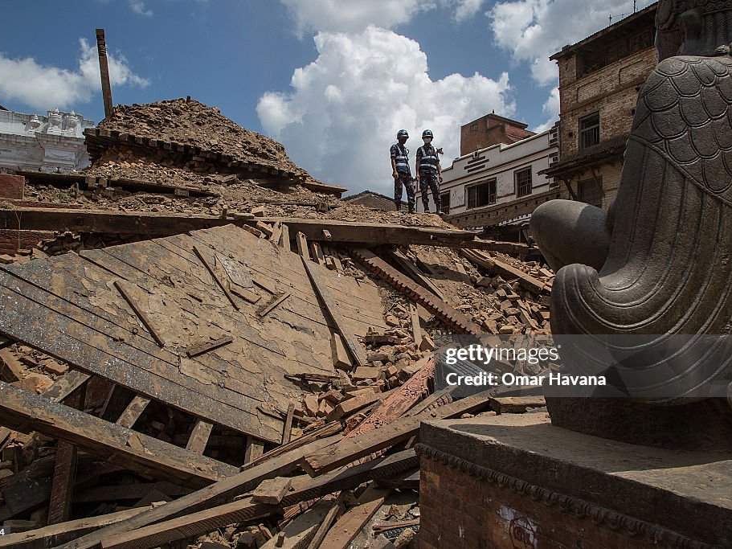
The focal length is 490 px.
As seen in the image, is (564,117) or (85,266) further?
(564,117)

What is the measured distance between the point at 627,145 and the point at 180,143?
47.5 feet

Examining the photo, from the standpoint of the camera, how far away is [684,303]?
8.56 feet

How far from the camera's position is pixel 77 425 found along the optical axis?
3.90 m

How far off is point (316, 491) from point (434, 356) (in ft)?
8.43

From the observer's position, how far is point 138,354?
4660 mm

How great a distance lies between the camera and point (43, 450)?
16.4 ft

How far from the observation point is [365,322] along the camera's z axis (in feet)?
24.8

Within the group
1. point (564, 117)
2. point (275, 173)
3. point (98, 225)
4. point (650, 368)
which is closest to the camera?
point (650, 368)

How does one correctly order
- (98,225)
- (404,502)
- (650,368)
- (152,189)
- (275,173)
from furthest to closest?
1. (275,173)
2. (152,189)
3. (98,225)
4. (404,502)
5. (650,368)

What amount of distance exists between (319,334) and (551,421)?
12.7 ft

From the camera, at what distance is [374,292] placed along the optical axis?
869 cm

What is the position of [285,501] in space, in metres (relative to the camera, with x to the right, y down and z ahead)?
(-0.63, 1.78, 3.84)

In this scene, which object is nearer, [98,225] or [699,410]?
[699,410]

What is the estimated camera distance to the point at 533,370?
21.0ft

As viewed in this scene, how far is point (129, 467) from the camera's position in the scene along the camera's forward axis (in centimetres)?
418

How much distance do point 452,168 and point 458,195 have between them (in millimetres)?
1887

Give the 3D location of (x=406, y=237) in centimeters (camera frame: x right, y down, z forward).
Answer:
(78, -72, 964)

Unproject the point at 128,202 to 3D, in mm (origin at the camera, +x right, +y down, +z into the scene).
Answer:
(-5022, -1533, 10288)

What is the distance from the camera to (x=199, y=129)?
16997 mm

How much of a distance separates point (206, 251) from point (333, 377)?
2588 millimetres

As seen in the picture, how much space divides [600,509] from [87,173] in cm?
1344

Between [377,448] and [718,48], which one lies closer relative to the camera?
[718,48]
